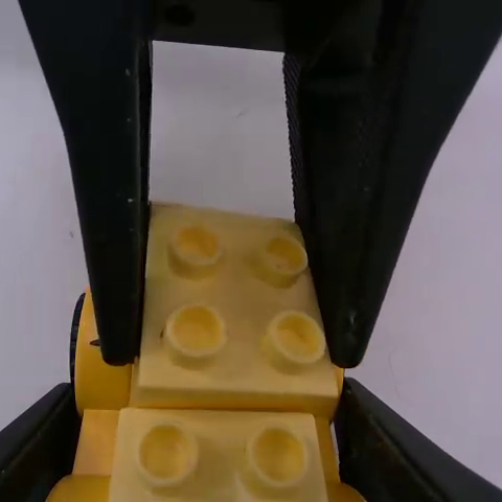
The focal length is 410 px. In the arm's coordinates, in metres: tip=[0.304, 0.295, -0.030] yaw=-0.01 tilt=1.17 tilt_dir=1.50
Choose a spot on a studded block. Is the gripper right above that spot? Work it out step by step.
Studded block: pixel (232, 361)
Where the gripper would land: (205, 406)
Error right in the image ≈ 0.000 m
Error up in the image ≈ -0.006 m (as if seen from straight overhead; perspective puts the point's pixel above the landing spot)
Image right, in the arm's axes = (cos(yaw), sin(yaw)) = (cos(-0.01), sin(-0.01)) = (1.000, -0.010)
Image up, in the arm's axes = (-sin(yaw), cos(yaw)) = (0.010, 1.000)
Move = error right * image right + error up * image up = 0.000 * (1.000, -0.010) + (-0.006) * (0.010, 1.000) = (0.000, -0.006) m
Target = tip + move = (0.304, 0.295) + (0.000, -0.006) = (0.304, 0.289) m
Distance to move = sqrt(0.000^2 + (-0.006)^2) = 0.006 m
Lined up (within 0.02 m)? 0.006 < 0.02, so yes
